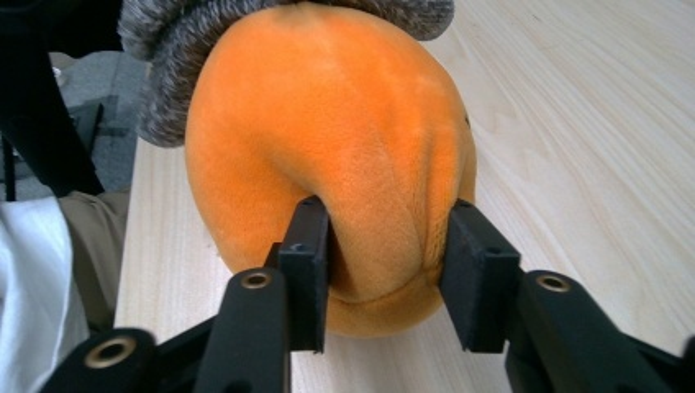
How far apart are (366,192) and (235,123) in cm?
3.8

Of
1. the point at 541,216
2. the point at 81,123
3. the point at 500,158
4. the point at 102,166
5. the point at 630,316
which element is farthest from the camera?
the point at 81,123

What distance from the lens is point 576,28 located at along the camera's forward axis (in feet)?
1.01

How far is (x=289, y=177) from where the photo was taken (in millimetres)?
93

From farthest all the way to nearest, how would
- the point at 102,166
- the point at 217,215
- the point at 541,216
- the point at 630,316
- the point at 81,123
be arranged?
the point at 81,123
the point at 102,166
the point at 541,216
the point at 630,316
the point at 217,215

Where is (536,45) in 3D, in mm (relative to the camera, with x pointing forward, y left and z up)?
(297, -159, 127)

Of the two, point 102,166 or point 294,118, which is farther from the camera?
point 102,166

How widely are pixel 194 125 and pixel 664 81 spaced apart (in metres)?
0.33

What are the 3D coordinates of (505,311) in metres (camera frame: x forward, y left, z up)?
(0.075, -0.033, -0.024)

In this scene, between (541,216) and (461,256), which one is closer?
(461,256)

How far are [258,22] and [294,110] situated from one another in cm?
3.1

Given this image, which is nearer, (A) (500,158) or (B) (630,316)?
(B) (630,316)

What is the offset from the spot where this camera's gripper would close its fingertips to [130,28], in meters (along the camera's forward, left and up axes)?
(0.021, 0.091, 0.070)

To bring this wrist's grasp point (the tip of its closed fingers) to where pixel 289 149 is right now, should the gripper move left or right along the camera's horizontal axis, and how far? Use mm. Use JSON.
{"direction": "left", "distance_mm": 23}

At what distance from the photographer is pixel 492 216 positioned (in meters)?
0.20

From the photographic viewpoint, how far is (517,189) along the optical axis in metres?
0.21

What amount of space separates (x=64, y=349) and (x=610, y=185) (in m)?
0.36

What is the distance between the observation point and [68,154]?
1.369 ft

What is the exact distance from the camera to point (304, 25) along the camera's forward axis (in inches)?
3.66

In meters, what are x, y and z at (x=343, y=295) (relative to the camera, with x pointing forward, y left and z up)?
(0.092, 0.001, -0.026)

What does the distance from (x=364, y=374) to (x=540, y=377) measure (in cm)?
10.6

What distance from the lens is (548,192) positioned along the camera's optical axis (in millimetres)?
209

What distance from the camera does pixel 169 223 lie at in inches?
8.11

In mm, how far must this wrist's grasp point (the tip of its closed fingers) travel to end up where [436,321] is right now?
84

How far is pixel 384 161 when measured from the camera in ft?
0.28

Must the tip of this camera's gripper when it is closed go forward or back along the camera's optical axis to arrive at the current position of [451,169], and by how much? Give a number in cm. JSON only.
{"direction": "back", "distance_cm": 1.9}

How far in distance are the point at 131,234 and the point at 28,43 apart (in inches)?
10.02
